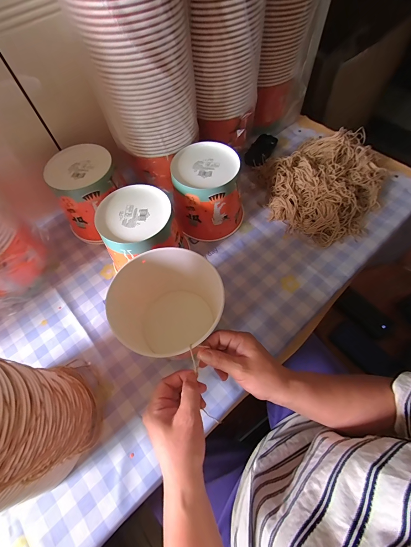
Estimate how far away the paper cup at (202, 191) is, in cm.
53.5
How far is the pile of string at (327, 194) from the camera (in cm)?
57.6
